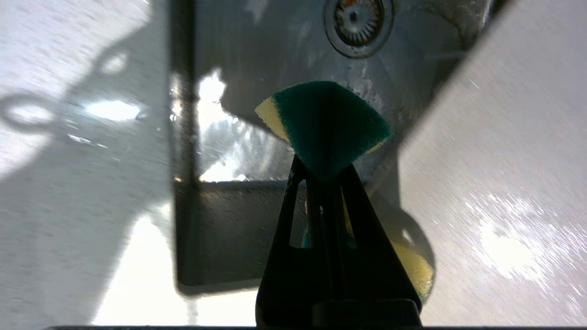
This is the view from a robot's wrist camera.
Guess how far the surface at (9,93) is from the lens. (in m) I'd say 0.175 m.
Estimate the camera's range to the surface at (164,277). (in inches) Somewhere near 9.5 in.
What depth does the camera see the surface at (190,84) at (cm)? Roughly 41.7 cm from the viewpoint.
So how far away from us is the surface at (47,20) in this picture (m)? 0.170 m or so.
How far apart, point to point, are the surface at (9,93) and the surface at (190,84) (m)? 0.254 m
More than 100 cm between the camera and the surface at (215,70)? no
